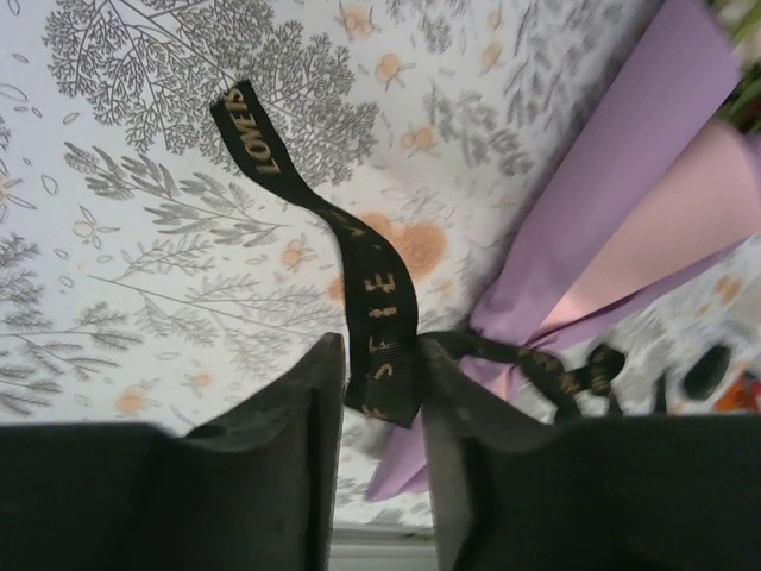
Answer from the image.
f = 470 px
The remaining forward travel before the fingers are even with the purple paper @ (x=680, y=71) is 19 centimeters.
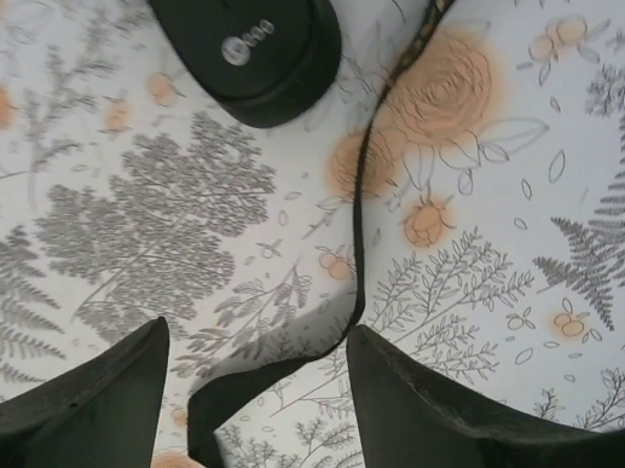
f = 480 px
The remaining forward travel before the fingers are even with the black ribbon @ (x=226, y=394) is 4 centimeters.
